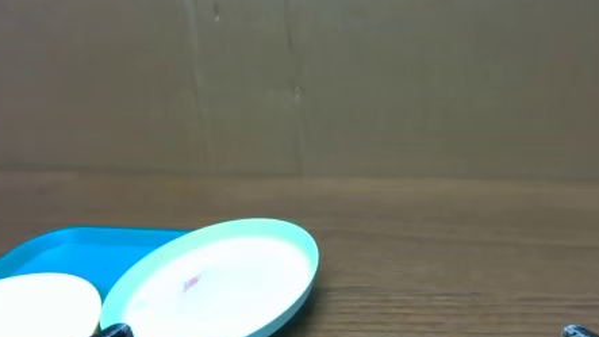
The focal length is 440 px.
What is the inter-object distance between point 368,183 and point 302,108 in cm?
14.1

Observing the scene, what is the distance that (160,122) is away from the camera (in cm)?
69.9

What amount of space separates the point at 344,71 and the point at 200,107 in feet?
0.729

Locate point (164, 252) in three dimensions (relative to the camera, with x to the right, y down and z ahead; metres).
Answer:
(-0.134, 0.084, 0.451)

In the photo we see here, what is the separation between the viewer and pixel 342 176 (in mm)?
646

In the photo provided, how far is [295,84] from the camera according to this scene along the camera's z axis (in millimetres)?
622

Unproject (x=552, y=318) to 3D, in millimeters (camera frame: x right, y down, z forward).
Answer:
(211, 125, 340)

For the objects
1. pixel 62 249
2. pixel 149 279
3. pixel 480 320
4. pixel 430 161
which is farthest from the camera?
pixel 430 161

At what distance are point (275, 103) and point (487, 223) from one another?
0.333m

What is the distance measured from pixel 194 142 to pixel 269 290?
36.1cm

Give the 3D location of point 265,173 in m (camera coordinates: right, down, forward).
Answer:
(-0.048, 0.009, 0.670)

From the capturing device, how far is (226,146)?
0.684 meters

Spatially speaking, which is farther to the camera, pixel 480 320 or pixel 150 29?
pixel 150 29

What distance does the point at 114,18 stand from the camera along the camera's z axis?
65.8cm

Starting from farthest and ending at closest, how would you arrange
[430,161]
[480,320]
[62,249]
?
[430,161], [62,249], [480,320]

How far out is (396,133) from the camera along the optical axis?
60.8 cm

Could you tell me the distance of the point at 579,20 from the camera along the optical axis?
501mm

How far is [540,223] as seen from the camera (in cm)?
47.7

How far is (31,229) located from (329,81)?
413mm

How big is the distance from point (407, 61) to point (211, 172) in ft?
1.092

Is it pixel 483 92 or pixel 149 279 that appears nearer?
pixel 149 279

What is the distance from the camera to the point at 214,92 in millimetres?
658
